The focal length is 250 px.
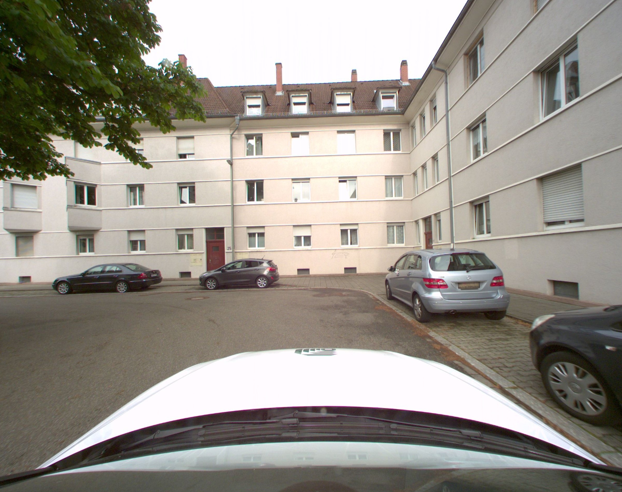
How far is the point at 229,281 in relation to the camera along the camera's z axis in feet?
40.4

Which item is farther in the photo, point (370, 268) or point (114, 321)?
point (370, 268)

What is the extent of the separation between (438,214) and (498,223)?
4.63 m

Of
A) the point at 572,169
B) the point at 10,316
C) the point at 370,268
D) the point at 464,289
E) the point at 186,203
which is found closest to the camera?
the point at 464,289

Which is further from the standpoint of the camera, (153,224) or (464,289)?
(153,224)

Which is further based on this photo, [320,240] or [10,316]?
[320,240]

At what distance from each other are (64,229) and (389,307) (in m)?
21.0

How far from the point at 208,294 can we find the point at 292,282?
476 cm

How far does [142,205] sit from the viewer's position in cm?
1685

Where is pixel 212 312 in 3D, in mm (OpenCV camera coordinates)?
(-2700, 1792, 6866)

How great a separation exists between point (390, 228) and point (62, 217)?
2162cm

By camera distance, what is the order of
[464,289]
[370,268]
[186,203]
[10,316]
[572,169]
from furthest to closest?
[186,203], [370,268], [10,316], [572,169], [464,289]

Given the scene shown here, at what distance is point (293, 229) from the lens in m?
16.6

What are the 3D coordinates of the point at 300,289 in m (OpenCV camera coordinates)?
(-0.50, 1.96, 11.44)

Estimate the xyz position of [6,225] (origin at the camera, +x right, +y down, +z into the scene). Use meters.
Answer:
(-18.83, -1.25, 15.75)

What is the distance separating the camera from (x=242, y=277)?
12303mm

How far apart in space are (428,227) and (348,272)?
5497mm

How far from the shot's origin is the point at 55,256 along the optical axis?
16.6 m

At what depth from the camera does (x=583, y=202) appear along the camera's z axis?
5886 mm

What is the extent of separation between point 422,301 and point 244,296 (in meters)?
6.54

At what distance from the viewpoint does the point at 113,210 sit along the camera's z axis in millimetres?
16673

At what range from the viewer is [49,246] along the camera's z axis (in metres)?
16.7

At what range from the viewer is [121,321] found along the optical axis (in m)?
6.20
